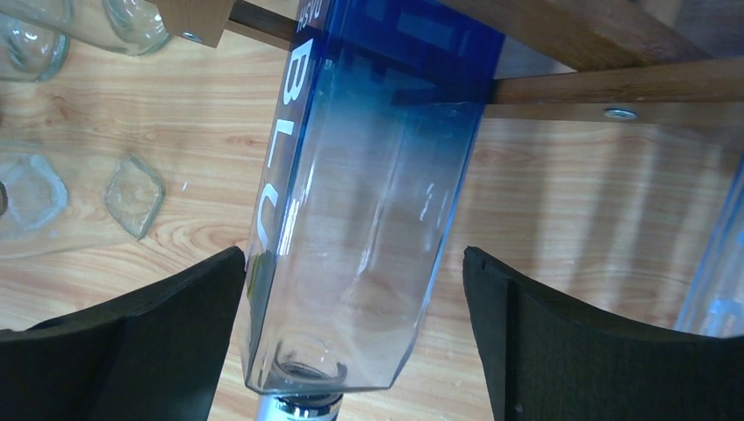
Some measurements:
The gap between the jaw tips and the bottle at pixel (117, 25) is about 246 millimeters.
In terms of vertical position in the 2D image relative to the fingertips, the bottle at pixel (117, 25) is further up.
